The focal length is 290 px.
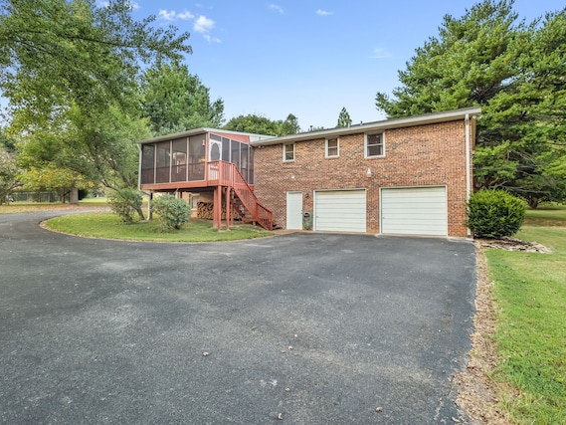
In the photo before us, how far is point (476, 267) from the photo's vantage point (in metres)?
6.05

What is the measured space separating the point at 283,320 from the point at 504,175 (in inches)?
694

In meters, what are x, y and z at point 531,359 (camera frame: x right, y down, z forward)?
(2.21, 1.31, 2.43)

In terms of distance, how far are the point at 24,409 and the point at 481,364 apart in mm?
3521

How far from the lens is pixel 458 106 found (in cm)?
1626

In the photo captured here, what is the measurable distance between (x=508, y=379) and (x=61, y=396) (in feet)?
11.1

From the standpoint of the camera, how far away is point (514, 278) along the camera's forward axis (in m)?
5.07

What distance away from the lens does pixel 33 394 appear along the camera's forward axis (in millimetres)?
2164

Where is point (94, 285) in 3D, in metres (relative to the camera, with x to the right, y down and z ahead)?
(-3.10, 1.20, 4.87)

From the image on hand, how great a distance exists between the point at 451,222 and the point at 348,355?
384 inches

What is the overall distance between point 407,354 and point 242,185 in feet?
40.5

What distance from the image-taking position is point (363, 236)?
11.3 metres

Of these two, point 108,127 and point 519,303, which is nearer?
point 519,303

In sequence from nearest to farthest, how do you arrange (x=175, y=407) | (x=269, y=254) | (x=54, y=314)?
(x=175, y=407)
(x=54, y=314)
(x=269, y=254)

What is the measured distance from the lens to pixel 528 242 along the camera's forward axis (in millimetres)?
8937

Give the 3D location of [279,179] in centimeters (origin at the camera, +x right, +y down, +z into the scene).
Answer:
(-17, -169, 1477)

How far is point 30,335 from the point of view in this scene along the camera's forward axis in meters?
3.10

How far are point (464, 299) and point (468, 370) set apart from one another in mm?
2071

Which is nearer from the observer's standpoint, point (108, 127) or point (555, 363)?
point (555, 363)

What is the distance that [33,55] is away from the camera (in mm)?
7255

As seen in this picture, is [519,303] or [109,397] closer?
[109,397]

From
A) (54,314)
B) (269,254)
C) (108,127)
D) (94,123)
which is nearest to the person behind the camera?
(54,314)

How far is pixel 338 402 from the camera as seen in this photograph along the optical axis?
2008 millimetres
